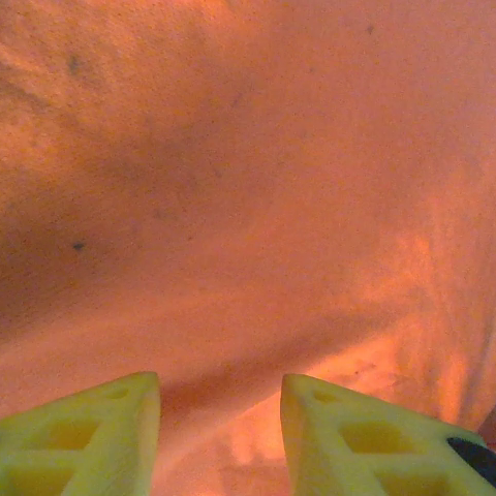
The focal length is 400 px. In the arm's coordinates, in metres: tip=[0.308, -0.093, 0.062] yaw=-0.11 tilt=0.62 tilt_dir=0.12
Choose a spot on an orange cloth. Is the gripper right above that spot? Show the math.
Orange cloth: at (224, 186)
Going straight down, the gripper lands at: (130, 307)
Offset right in the image ≈ 0.037 m
Offset up in the image ≈ 0.037 m
Image right, in the arm's axes = (cos(yaw), sin(yaw)) = (cos(-0.11), sin(-0.11)) = (0.994, -0.110)
Image up, in the arm's axes = (-sin(yaw), cos(yaw)) = (0.110, 0.994)
Move = offset right * image right + offset up * image up = 0.037 * (0.994, -0.110) + 0.037 * (0.110, 0.994) = (0.041, 0.033) m
Target = tip + move = (0.308, -0.093) + (0.041, 0.033) = (0.349, -0.060) m
Distance to move = sqrt(0.041^2 + 0.033^2) = 0.053 m
Lined up (within 0.02 m)? 0.053 >= 0.02, so no
